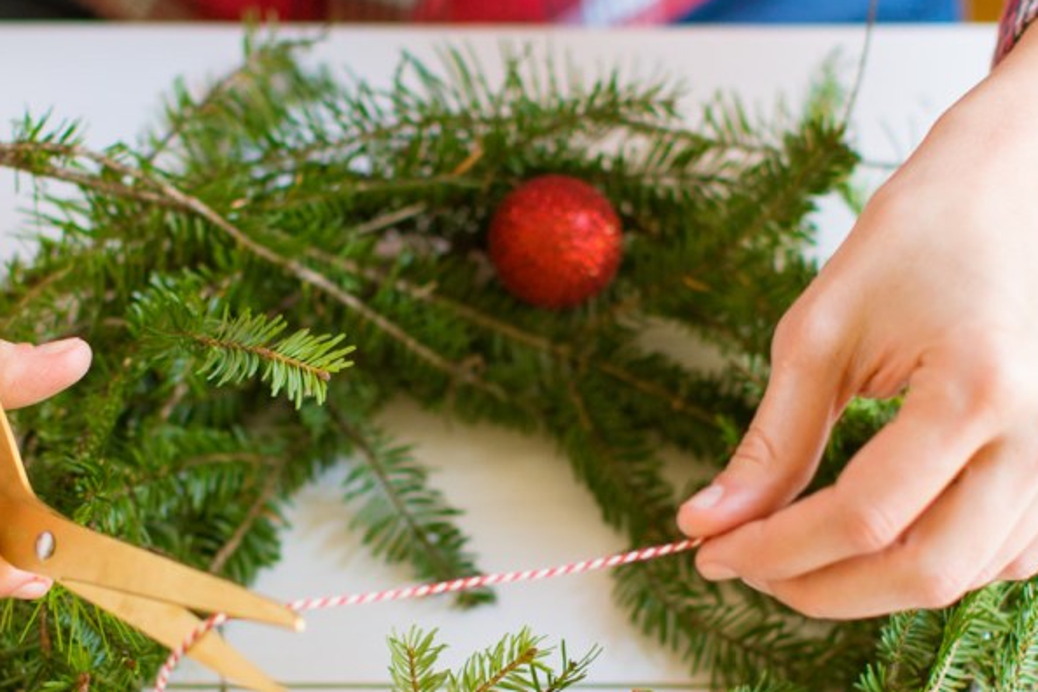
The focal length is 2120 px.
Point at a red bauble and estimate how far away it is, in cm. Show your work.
Location: (556, 242)
Edge pixels: (500, 276), (612, 205)
Span in pixels = √((612 - 500)² + (276 - 205)²) = 133 px
Physical span ≈ 4.0 cm
Distance = focal length × physical span / span in pixels = 2120 × 4.0 / 133 = 63.8 cm
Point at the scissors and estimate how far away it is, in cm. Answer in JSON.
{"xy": [65, 540], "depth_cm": 51.7}
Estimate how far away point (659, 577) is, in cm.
62.0
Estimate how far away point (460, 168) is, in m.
0.661
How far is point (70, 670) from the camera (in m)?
0.559
